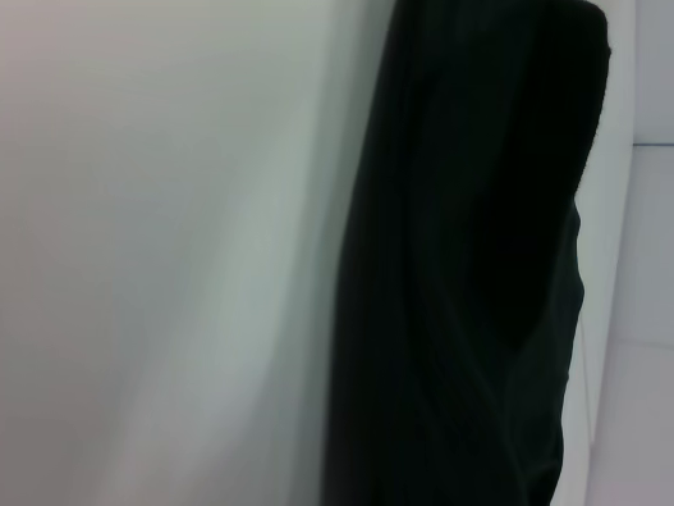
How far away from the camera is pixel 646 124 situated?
1.281 metres

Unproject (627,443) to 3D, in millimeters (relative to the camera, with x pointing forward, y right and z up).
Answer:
(1043, 383, -253)

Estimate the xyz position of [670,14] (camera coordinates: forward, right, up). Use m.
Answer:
(1.126, 0.472, 0.337)

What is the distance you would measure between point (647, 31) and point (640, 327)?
0.430 metres

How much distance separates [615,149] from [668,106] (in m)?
0.280

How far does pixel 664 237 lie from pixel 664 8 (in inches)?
13.16

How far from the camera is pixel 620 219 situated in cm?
118.2

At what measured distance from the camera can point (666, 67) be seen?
1190 millimetres

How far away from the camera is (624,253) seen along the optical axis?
121.0cm

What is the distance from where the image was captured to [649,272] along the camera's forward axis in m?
1.179

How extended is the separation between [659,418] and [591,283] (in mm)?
284

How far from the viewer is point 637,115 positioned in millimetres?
1274

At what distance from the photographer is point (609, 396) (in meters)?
1.086

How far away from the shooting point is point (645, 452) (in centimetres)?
102.9

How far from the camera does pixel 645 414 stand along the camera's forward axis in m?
1.059

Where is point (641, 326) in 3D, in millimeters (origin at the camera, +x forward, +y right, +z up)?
(1134, 437, -105)
